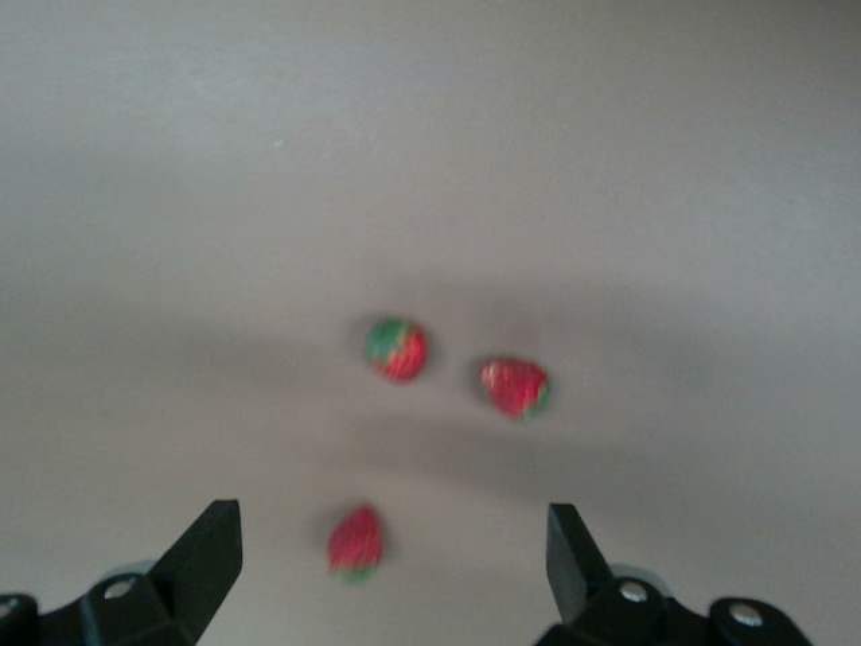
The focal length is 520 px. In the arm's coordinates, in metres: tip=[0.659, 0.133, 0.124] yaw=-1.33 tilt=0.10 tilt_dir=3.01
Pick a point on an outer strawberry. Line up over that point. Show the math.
Outer strawberry: at (515, 384)
Where the gripper would land: (419, 386)
Offset right in the image ~ 0.049 m
Offset up in the image ~ 0.008 m
Image right, in the arm's axes = (cos(yaw), sin(yaw)) = (cos(-1.33), sin(-1.33)) = (0.238, -0.971)
Image up, in the arm's axes = (-sin(yaw), cos(yaw)) = (0.971, 0.238)
Move = offset right * image right + offset up * image up = 0.049 * (0.238, -0.971) + 0.008 * (0.971, 0.238) = (0.019, -0.046) m
Goal = tip + move = (0.659, 0.133) + (0.019, -0.046) = (0.678, 0.087) m
Length of the move = sqrt(0.019**2 + (-0.046)**2) = 0.050 m
Lined up to begin with (within 0.02 m)? 0.050 >= 0.02, so no
